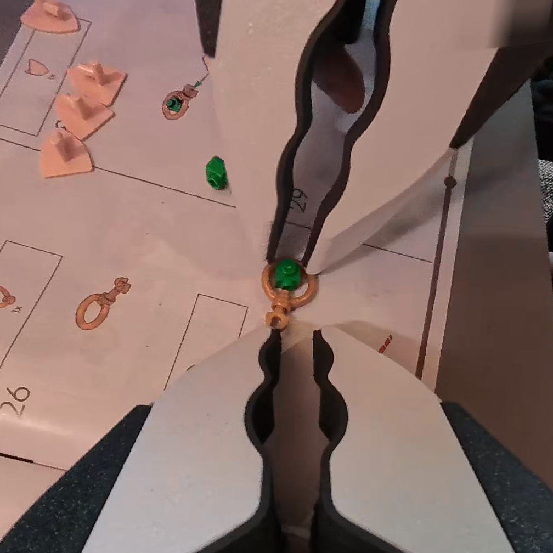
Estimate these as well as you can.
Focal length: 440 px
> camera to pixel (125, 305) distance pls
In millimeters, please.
Depth: 149 mm.
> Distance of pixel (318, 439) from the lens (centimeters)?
Looks like 13.4 cm.
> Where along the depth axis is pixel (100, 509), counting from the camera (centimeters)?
Somewhere near 6.8 cm.
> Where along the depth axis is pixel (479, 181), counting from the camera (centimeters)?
Approximately 18.6 cm.
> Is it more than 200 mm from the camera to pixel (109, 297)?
no
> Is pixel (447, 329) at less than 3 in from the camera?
no
